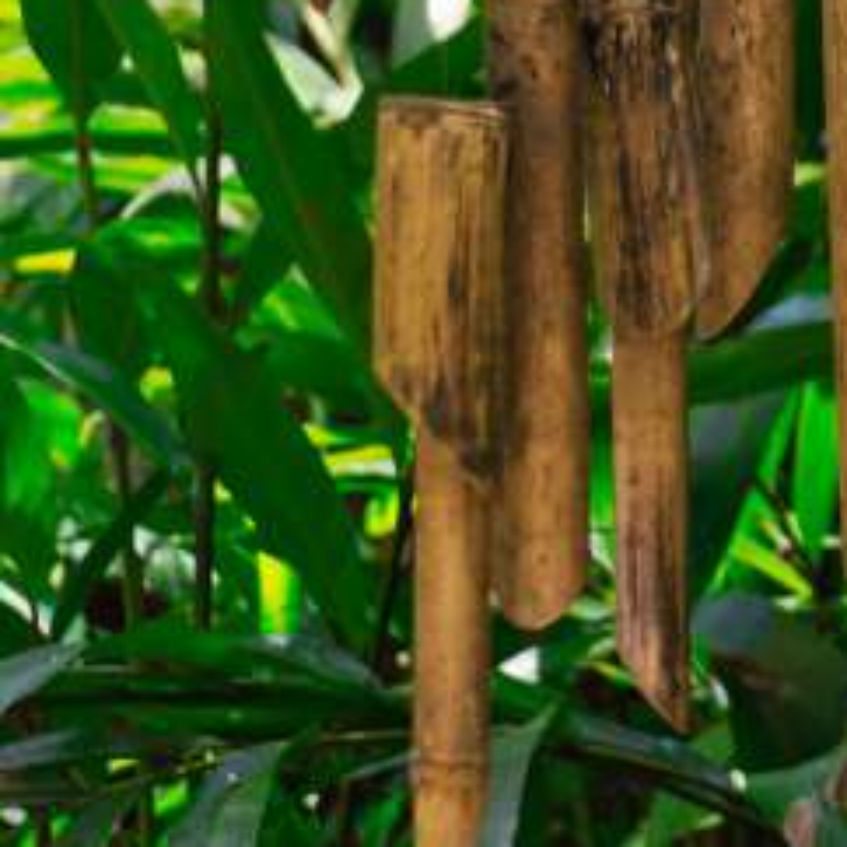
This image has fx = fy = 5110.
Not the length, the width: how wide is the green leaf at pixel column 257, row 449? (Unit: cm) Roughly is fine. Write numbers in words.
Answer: Four centimetres
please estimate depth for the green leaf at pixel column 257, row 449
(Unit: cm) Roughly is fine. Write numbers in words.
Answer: Two hundred thirty-seven centimetres
